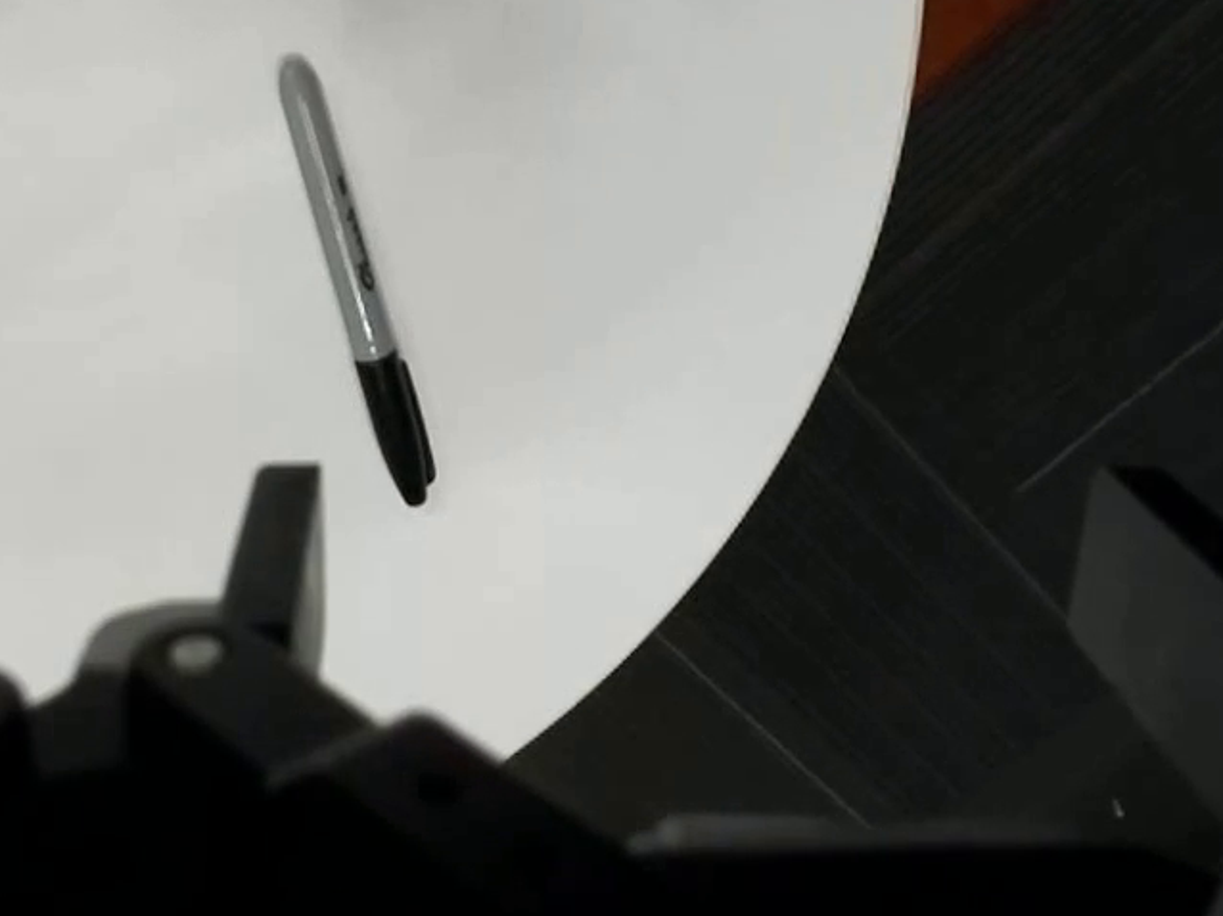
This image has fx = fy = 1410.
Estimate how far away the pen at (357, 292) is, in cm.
42.4
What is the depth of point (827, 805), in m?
1.387
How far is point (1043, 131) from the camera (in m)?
1.153
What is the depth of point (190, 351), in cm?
41.7
